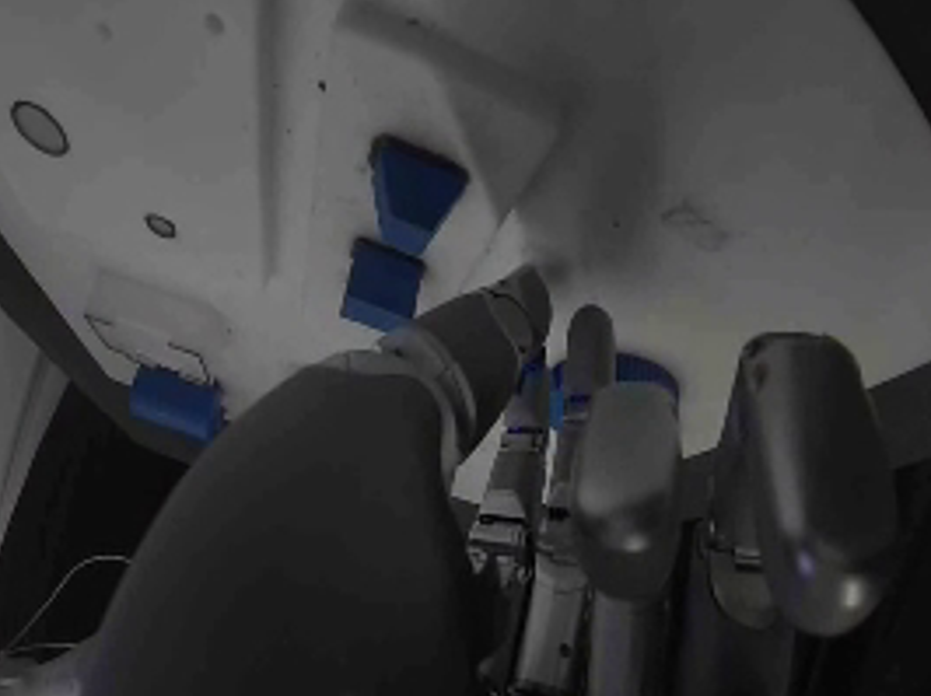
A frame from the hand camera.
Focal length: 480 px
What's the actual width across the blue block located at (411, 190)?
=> ~1.7 cm.
